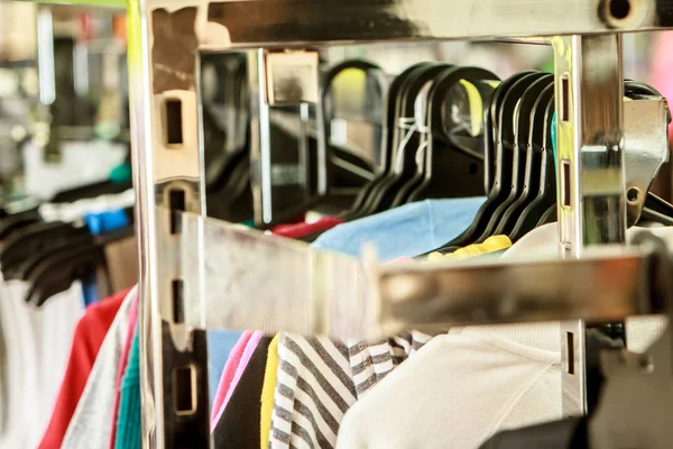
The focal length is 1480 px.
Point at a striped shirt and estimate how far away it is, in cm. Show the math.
Location: (380, 357)
Endpoints: (352, 375), (425, 333)
Size in the image = sqrt((425 - 352)^2 + (375 - 333)^2) = 84 px
Physical size ≈ 8.4 cm
Distance = focal length * physical size / size in the image = 1480 * 8.4 / 84 = 148.0 cm
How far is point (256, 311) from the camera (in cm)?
110.5
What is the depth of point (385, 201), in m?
1.884
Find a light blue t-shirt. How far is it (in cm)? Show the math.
Location: (387, 240)
Endpoints: (210, 348), (483, 198)
Size in the image = sqrt((483 - 210)^2 + (348 - 198)^2) = 311 px
Physical size ≈ 35.6 cm
Distance = focal length * physical size / size in the image = 1480 * 35.6 / 311 = 169.4 cm
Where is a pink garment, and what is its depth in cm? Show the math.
Location: (237, 375)
Endpoints: (211, 431), (258, 331)
Size in the image = sqrt((258 - 211)^2 + (431 - 331)^2) = 110 px
Physical size ≈ 11.1 cm
Distance = focal length * physical size / size in the image = 1480 * 11.1 / 110 = 149.3 cm
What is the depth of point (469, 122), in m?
1.855
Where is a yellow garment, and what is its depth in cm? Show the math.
Location: (473, 249)
Endpoints: (427, 259), (510, 240)
Size in the image = sqrt((510 - 427)^2 + (259 - 240)^2) = 85 px
Physical size ≈ 8.7 cm
Distance = focal length * physical size / size in the image = 1480 * 8.7 / 85 = 151.5 cm
